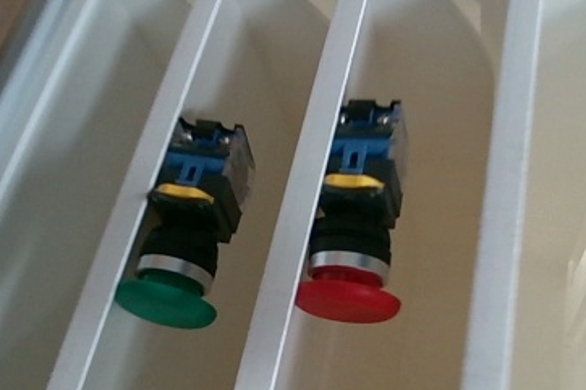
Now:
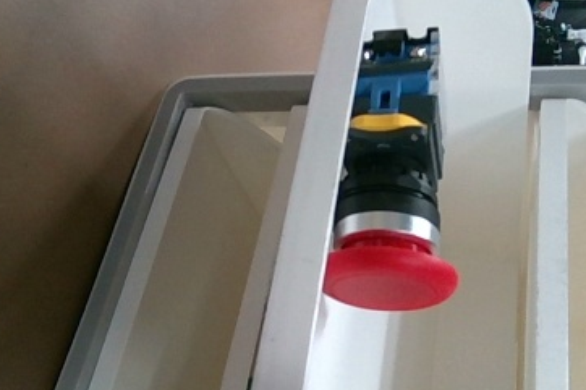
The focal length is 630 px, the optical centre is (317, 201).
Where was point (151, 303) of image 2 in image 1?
[24, 194]
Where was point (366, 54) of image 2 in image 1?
moved
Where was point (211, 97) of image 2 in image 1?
out of view
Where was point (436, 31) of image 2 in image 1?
moved
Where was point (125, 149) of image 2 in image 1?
out of view
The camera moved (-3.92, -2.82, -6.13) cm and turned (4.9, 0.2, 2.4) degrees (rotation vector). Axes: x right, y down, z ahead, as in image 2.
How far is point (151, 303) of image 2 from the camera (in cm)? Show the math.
Match in image 1: (24, 194)
Lens distortion: small
Corrected for the turn = (24, 194) rotated by (-4.9, -0.2, -2.4) degrees = (21, 260)
Parallax in x = 21 - 151 = -130 px
Pixels from centre = 21 - 317 = -296 px
Depth = (focal length * move right - pixels from centre * move ahead) / parallax = (630 * (-3.92) - (-296) * (-6.13)) / (-130) = (-2469.6 - 1814.48) / (-130) = -4284.08 / (-130) = 33.0 cm
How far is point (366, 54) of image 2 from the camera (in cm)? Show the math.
Match in image 1: it moved, so can't triangulate
Estimated depth ≈ 19.2 cm
